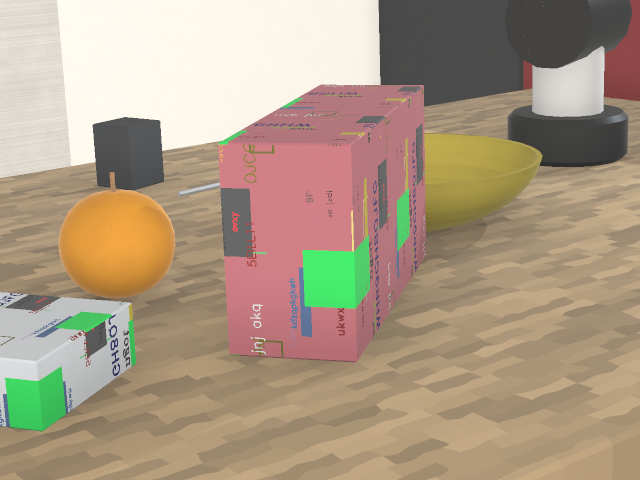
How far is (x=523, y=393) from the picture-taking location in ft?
1.708

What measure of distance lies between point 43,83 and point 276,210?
1.511 metres

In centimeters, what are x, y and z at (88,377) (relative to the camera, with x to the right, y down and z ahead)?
(-9.6, 5.7, 53.0)

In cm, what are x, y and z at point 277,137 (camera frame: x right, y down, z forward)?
(-1.8, -4.5, 55.8)

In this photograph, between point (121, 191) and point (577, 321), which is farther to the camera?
point (121, 191)

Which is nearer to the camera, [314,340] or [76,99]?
[314,340]

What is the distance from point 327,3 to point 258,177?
13.100 ft

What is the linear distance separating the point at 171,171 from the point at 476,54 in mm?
3276

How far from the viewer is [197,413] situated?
0.512m

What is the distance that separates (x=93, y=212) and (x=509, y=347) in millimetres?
219

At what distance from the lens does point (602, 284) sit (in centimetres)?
66.1

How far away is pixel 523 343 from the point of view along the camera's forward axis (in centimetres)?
57.8

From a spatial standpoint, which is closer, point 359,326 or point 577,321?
point 359,326

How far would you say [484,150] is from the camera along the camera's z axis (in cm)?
85.5

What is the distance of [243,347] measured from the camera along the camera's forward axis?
57.3 centimetres

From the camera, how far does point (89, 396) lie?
1.743 feet

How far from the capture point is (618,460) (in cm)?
47.7
